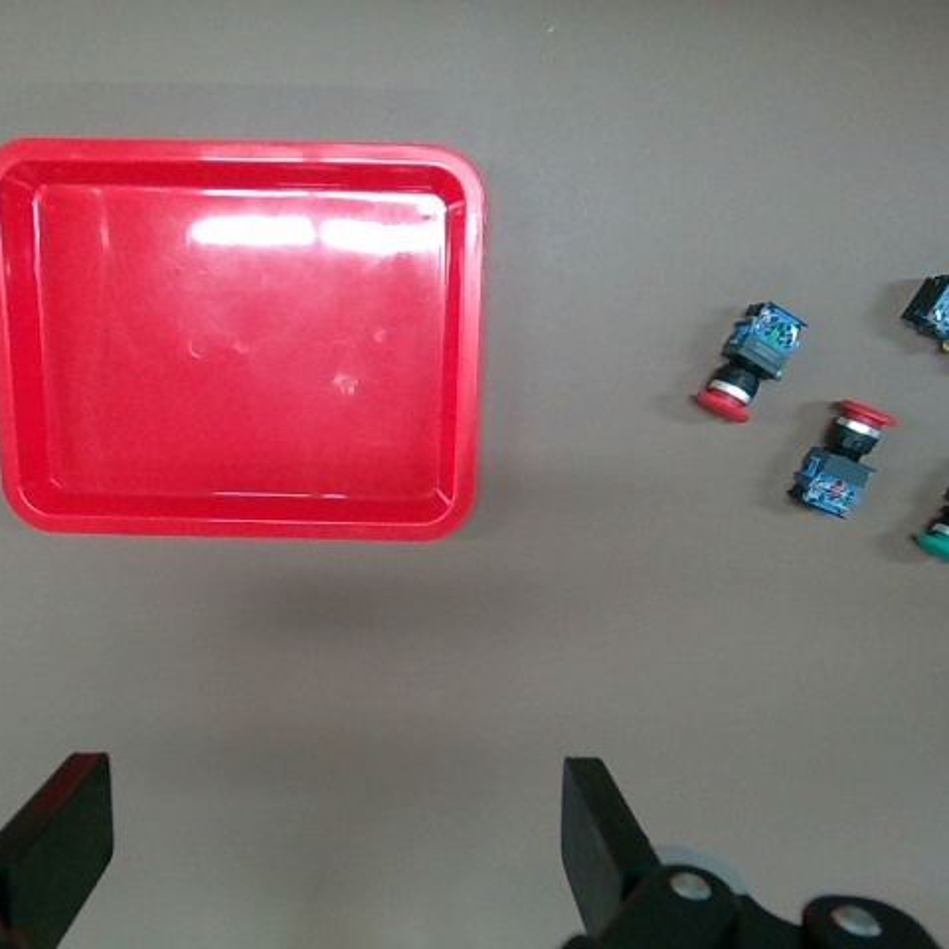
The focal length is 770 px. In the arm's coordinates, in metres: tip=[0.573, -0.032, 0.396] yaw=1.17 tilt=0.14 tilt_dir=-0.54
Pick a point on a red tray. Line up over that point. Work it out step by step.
Red tray: at (234, 325)
Where the gripper would land: (383, 445)
Error right in the picture ≈ -0.103 m
Error up in the picture ≈ 0.088 m
Picture right, in the arm's axes = (cos(yaw), sin(yaw)) = (cos(1.17), sin(1.17)) = (0.390, 0.921)
Picture up, in the arm's axes = (-sin(yaw), cos(yaw)) = (-0.921, 0.390)
Move = error right × picture right + error up × picture up = -0.103 × (0.390, 0.921) + 0.088 × (-0.921, 0.390) = (-0.121, -0.061) m
Target = tip + move = (0.573, -0.032) + (-0.121, -0.061) = (0.452, -0.093) m
Distance to move = √((-0.121)² + (-0.061)²) = 0.136 m
Already lined up (within 0.02 m)? 0.136 ≥ 0.02, so no
